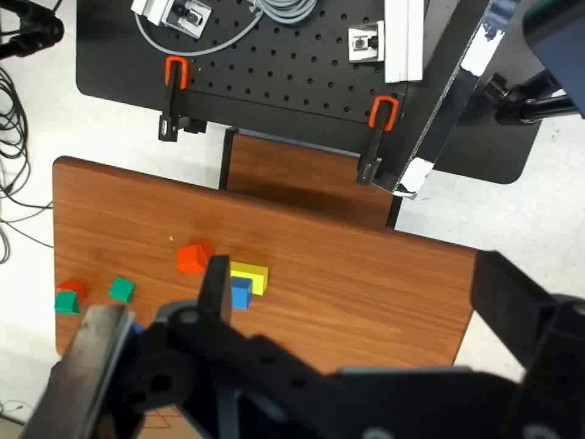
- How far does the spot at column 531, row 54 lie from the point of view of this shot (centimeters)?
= 51.0
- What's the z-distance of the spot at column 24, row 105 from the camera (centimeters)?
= 146.0
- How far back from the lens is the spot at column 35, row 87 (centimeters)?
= 142.6
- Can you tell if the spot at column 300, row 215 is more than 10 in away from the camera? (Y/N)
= Y.
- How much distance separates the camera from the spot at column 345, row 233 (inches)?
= 22.3
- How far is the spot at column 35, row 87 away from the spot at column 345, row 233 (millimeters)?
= 1323
